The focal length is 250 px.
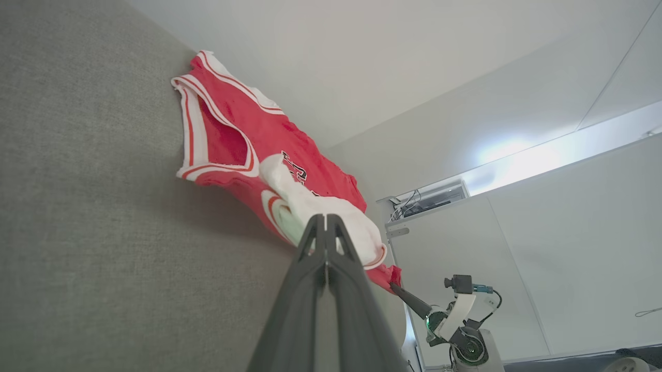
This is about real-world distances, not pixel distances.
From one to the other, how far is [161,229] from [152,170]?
0.145 feet

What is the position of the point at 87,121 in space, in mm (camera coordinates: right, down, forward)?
(-154, -36, 156)

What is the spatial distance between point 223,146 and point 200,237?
0.09 metres

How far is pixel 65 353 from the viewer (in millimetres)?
118

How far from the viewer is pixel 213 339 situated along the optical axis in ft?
0.62

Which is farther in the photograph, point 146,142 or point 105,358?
point 146,142

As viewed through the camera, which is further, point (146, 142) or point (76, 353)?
point (146, 142)

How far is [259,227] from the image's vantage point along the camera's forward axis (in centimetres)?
25.8

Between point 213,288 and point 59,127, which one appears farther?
point 213,288

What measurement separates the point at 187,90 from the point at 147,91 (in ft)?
0.13

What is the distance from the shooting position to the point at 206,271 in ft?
0.65

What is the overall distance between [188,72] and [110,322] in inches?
8.36

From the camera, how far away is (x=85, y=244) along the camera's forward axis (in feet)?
0.45

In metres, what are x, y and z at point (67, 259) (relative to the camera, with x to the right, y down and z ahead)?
(-0.141, 0.044, 0.130)

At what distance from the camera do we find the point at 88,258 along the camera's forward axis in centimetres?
13.8

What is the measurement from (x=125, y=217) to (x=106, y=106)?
0.260 feet

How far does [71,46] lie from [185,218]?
0.14 m

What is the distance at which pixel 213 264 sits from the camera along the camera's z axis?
0.20m

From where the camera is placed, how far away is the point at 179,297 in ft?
0.57

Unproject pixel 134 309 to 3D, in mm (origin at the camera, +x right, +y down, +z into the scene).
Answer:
(-119, 81, 150)

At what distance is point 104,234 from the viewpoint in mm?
148
